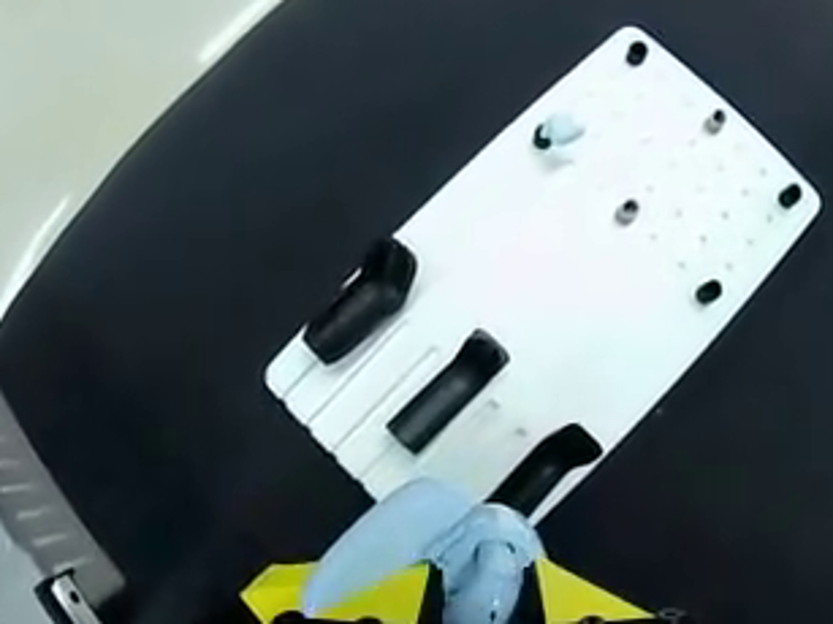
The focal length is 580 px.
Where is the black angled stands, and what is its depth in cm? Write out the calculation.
Location: (457, 389)
Edge pixels: (400, 444), (494, 343)
Size in pixels = √((494 - 400)² + (444 - 343)²) = 138 px
True size ≈ 6.5 cm
Depth = focal length × true size / size in pixels = 580 × 6.5 / 138 = 27.3 cm
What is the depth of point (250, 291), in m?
0.300
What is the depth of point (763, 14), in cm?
30.8
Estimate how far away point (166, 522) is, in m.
0.294
